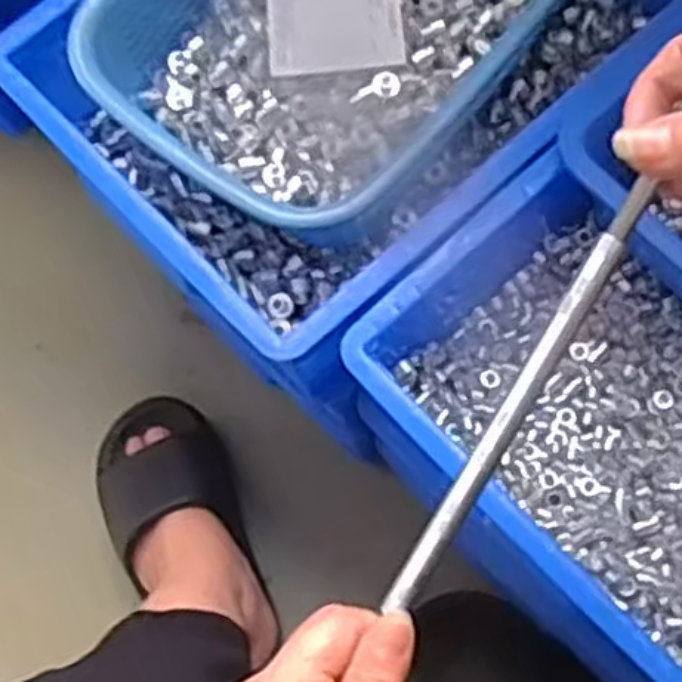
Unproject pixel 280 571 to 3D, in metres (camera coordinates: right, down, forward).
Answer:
(-0.053, 0.203, 0.875)

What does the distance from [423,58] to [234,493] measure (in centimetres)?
41.3

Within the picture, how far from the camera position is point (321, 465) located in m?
0.928

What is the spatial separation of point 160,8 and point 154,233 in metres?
0.178

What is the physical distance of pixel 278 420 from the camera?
0.941m

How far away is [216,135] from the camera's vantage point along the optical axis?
706 mm

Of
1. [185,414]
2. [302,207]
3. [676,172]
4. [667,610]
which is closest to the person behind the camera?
[676,172]

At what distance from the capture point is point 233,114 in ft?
2.331

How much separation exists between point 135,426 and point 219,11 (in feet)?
1.140

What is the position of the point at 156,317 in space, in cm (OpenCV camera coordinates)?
(-17.3, -2.0, 97.7)

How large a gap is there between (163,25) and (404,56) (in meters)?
0.170

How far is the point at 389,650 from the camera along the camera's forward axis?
382 millimetres

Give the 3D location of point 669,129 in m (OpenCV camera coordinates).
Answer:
(0.109, -0.070, 0.329)

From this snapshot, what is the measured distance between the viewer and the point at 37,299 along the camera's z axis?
0.992 meters

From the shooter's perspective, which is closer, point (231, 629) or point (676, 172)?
point (676, 172)

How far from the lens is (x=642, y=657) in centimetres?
52.1

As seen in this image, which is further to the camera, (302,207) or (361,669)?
(302,207)

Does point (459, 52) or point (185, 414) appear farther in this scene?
point (185, 414)

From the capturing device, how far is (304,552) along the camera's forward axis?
88.7 cm

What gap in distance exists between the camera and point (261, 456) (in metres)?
0.922

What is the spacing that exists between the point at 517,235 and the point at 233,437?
0.364 metres

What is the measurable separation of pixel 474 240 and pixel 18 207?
57.9 centimetres

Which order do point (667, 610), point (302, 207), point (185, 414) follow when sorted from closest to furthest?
1. point (667, 610)
2. point (302, 207)
3. point (185, 414)
